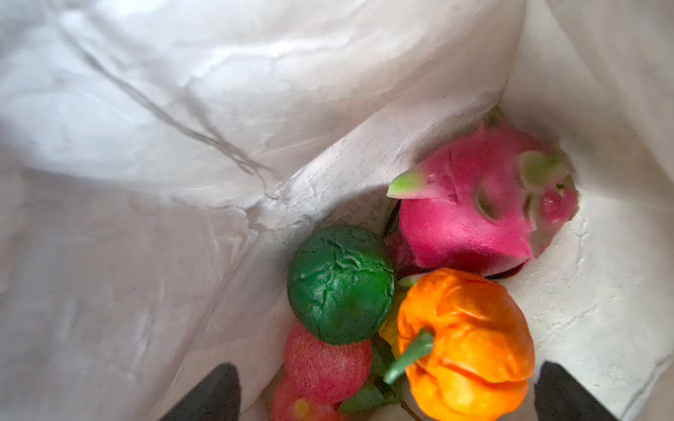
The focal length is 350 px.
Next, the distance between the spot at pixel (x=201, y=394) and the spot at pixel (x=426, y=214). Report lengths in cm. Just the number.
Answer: 14.3
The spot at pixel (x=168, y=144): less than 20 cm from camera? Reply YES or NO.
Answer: YES
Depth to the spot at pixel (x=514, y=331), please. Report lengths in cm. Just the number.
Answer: 16.3
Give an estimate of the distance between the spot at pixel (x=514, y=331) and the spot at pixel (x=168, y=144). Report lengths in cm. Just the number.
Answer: 16.1
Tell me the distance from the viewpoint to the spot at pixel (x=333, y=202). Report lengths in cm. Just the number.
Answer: 22.4
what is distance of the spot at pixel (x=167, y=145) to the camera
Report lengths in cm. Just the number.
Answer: 10.0
